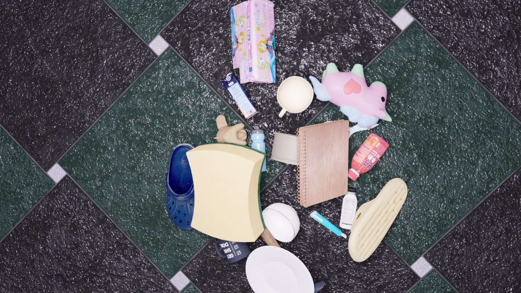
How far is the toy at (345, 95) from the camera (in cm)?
101.1
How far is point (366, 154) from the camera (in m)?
1.010
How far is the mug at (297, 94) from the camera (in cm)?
103.2
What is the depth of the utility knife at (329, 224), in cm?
107.8
